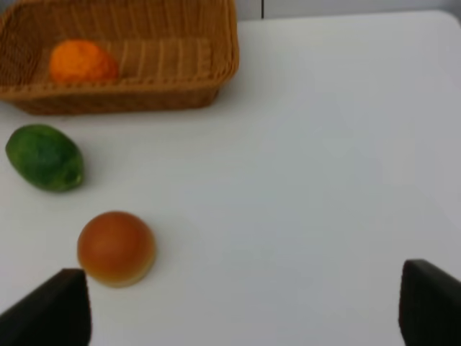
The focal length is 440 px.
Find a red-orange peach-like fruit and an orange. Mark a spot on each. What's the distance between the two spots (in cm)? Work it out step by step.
Red-orange peach-like fruit: pixel (116, 247), depth ~ 36.5 cm
Orange: pixel (81, 62), depth ~ 47.2 cm
Difference in the image plane ~ 19.1 cm
Depth difference = 47.2 - 36.5 = 10.7 cm
Total distance = sqrt(difference in the image plane**2 + depth difference**2) = sqrt(19.1**2 + 10.7**2) = 21.9 cm
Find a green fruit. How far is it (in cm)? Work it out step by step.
Pixel: (45, 158)
Opposite edges: (13, 134), (81, 184)
Size in the image = sqrt((81 - 13)**2 + (184 - 134)**2) = 84 px
Actual size ~ 8.1 cm
Depth = focal length * actual size / size in the image = 440 * 8.1 / 84 = 42.4 cm
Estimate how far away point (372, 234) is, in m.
0.419
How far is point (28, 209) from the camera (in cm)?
44.9
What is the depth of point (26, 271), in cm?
40.7
